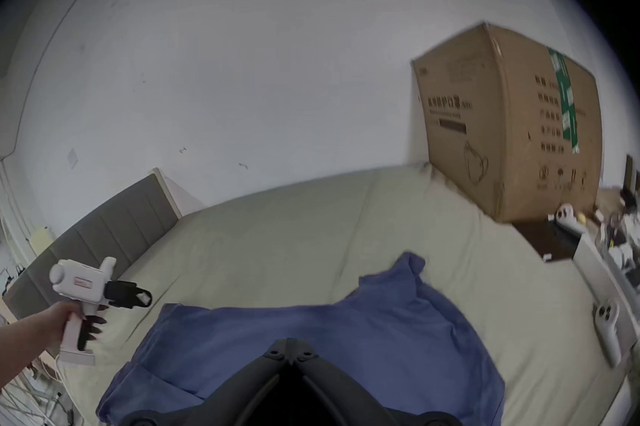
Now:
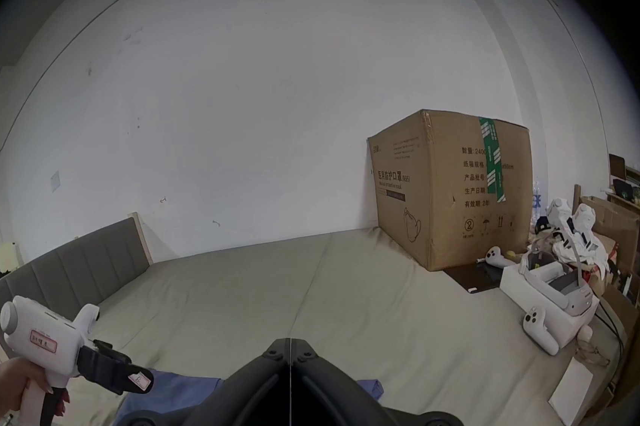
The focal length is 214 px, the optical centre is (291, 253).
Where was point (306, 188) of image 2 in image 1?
[343, 118]
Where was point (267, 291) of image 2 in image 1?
[302, 242]
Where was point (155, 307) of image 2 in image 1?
[178, 268]
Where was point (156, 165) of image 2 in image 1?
[169, 114]
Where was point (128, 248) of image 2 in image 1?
[153, 206]
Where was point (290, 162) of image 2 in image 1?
[320, 89]
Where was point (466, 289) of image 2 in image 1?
[541, 255]
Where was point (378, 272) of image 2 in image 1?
[438, 220]
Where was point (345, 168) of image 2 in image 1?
[388, 94]
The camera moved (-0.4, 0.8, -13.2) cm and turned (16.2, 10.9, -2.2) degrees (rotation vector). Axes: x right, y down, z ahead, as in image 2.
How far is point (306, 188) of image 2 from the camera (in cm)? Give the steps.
Same point in image 1: (343, 118)
Lens distortion: too large to triangulate
Depth ≈ 112.3 cm
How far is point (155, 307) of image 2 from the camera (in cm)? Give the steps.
Same point in image 1: (178, 268)
Lens distortion: too large to triangulate
Depth ≈ 68.3 cm
